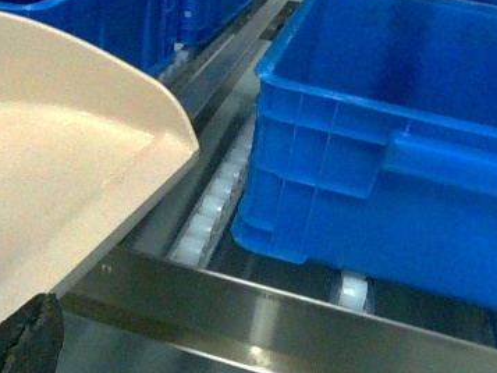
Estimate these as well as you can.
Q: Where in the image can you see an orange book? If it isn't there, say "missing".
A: missing
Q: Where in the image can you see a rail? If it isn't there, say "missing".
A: column 333, row 350
